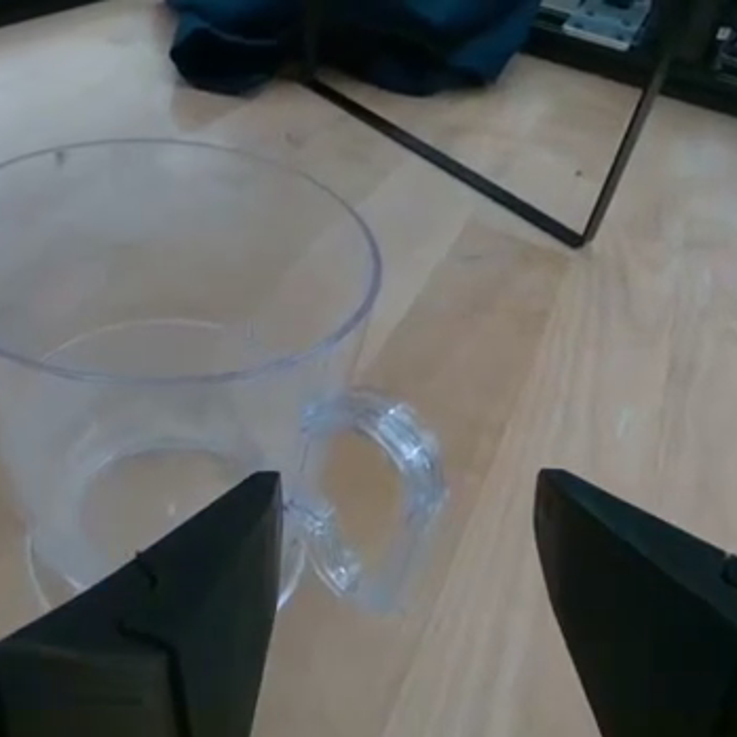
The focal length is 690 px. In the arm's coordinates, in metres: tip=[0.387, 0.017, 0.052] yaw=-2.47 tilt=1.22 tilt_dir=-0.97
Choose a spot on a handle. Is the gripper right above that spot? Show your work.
Handle: at (370, 579)
Where the gripper would land: (344, 683)
Offset right in the picture ≈ 0.005 m
Offset up in the picture ≈ 0.024 m
Picture right, in the arm's axes = (cos(yaw), sin(yaw)) = (cos(-2.47), sin(-2.47)) = (-0.783, -0.622)
Picture up, in the arm's axes = (-sin(yaw), cos(yaw)) = (0.622, -0.783)
Move = offset right × picture right + offset up × picture up = 0.005 × (-0.783, -0.622) + 0.024 × (0.622, -0.783) = (0.011, -0.022) m
Target = tip + move = (0.387, 0.017) + (0.011, -0.022) = (0.398, -0.005) m
Length of the move = √(0.011² + (-0.022)²) = 0.025 m
Lined up (within 0.02 m)? 0.025 ≥ 0.02, so no
